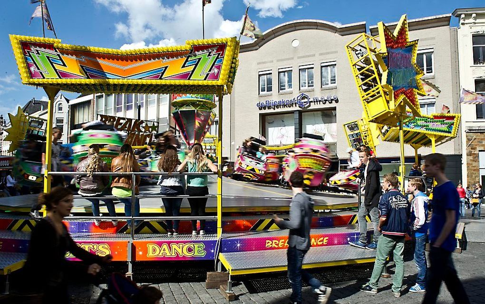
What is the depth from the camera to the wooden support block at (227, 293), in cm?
455.5
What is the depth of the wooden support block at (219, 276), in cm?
501.6
